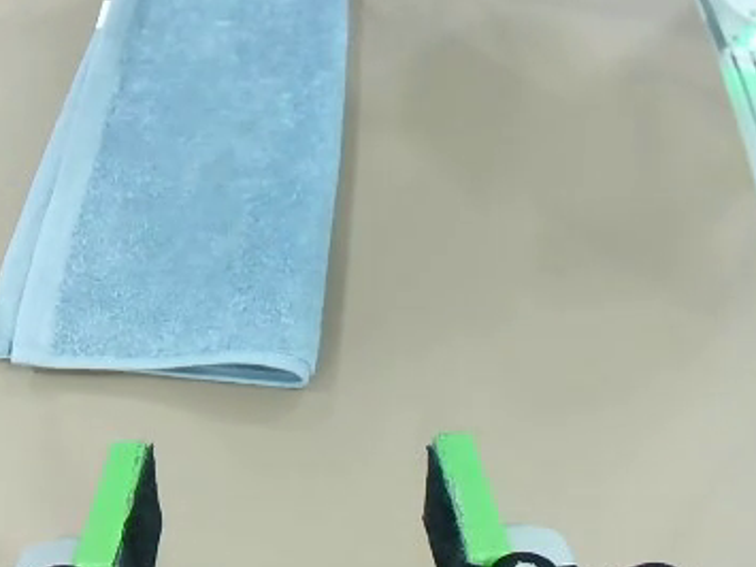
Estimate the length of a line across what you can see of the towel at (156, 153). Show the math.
Actual size ≈ 18.0 cm
Endpoints: (49, 141), (337, 174)
Size in pixels = √((337 − 49)² + (174 − 141)²) = 290 px
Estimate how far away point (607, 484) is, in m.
0.357
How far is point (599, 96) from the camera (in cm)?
49.5
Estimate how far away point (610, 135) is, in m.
0.477
